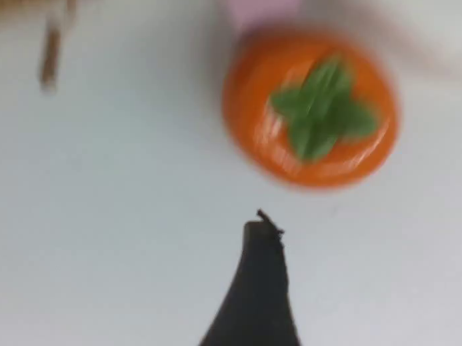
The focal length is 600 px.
Question: open gripper how much for the persimmon at (x=312, y=107)?
Answer: 8.0 centimeters

Question: How much distance separates the camera from the persimmon at (x=312, y=107)?
Answer: 26.1 centimeters

